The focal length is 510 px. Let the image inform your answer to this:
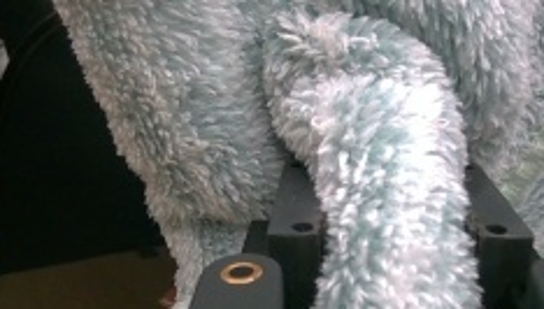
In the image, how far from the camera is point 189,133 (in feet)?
0.331

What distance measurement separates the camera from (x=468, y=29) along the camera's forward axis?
0.282ft

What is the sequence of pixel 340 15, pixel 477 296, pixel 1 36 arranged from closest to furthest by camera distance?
pixel 477 296, pixel 340 15, pixel 1 36

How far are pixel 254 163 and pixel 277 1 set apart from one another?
0.032 m

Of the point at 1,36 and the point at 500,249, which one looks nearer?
the point at 500,249

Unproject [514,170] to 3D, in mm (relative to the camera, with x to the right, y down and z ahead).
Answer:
(52, 3, 104)

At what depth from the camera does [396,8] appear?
8.8 centimetres

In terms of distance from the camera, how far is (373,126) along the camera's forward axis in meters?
0.084

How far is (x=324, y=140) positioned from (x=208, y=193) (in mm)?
29

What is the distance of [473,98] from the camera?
90 mm

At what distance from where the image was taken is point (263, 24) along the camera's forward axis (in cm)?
9.9

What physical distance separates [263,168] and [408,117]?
32 mm

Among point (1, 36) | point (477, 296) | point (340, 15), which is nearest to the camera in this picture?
point (477, 296)

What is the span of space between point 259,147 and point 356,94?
0.024 m

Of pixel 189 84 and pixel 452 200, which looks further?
pixel 189 84

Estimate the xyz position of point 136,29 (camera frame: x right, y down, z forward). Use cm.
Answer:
(-2.5, -2.3, 9.6)

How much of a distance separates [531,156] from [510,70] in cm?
2.4

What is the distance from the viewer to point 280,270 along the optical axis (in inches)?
2.81

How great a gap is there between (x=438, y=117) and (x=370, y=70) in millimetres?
15

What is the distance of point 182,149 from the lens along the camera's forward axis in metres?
0.102

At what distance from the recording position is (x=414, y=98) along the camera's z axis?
85 millimetres

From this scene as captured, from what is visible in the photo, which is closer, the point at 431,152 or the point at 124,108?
the point at 431,152

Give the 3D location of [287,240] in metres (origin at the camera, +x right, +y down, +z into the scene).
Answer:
(0.002, 0.013, 0.077)
